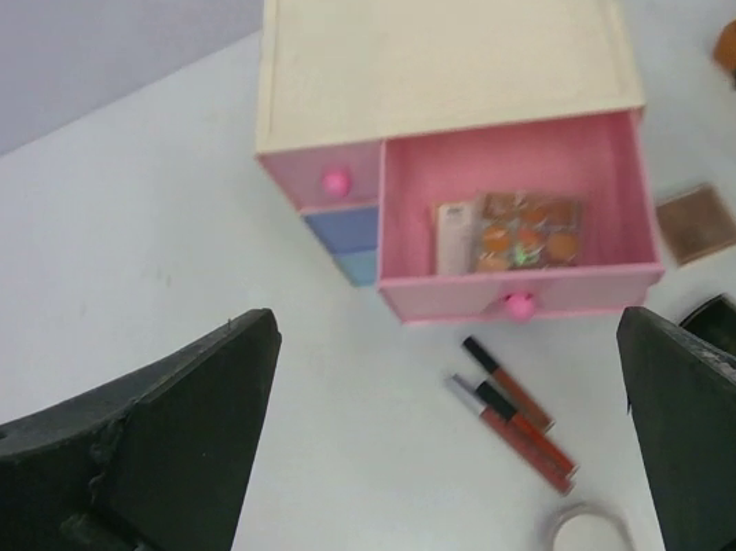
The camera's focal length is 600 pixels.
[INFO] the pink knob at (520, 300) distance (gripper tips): 7.5 inches
